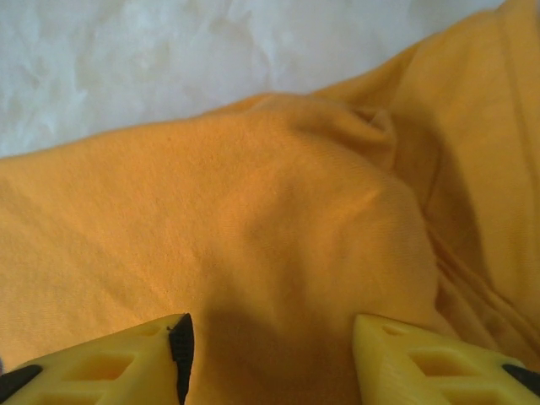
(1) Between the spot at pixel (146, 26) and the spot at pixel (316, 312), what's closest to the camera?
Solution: The spot at pixel (316, 312)
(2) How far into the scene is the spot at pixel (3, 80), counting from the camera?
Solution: Approximately 17.4 centimetres
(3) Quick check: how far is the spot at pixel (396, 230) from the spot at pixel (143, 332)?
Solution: Approximately 6.6 centimetres
